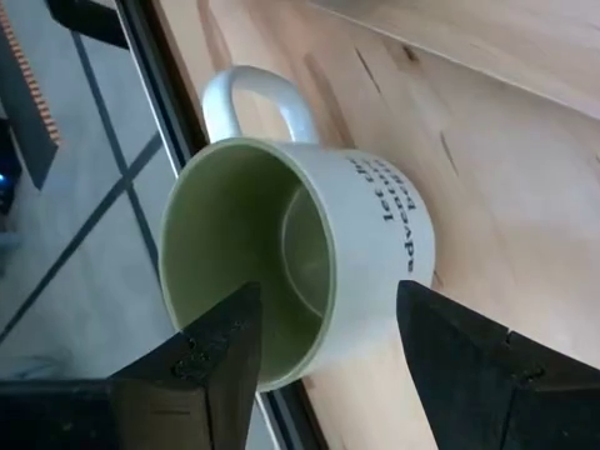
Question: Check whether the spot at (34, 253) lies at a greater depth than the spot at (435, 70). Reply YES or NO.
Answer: YES.

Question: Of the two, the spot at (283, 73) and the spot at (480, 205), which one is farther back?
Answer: The spot at (283, 73).

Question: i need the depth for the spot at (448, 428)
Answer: About 0.080 metres.

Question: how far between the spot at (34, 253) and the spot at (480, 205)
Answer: About 2.527 metres.

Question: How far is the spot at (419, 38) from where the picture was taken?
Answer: About 0.172 metres.

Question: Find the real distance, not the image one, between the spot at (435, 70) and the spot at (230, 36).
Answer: About 0.132 metres.

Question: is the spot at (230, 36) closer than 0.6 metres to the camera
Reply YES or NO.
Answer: YES.

